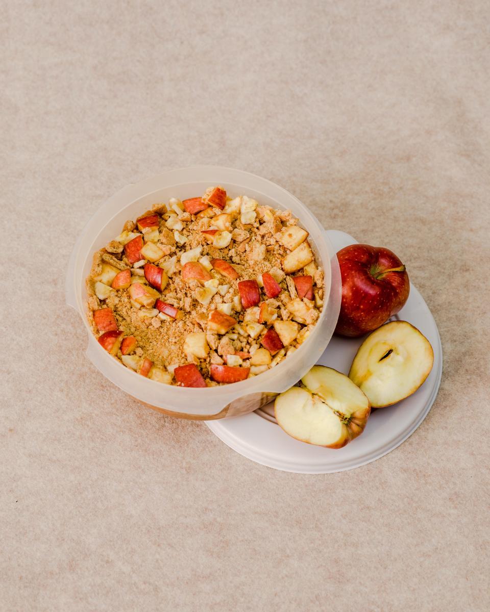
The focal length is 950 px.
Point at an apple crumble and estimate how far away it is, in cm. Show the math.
Location: (205, 289)
Endpoints: (88, 309), (321, 271)
Span in the image = sqrt((321 - 88)^2 + (309 - 271)^2) = 236 px
Actual span ≈ 18.1 cm
Depth = focal length * actual span / span in the image = 950 * 18.1 / 236 = 72.9 cm
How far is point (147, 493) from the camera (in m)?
0.757
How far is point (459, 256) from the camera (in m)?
0.879
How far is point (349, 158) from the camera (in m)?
0.943
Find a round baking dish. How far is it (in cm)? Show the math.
Location: (223, 393)
Endpoints: (139, 182), (267, 401)
Span in the image = sqrt((267 - 139)^2 + (401 - 182)^2) = 254 px
Actual span ≈ 19.6 cm
Depth = focal length * actual span / span in the image = 950 * 19.6 / 254 = 73.3 cm
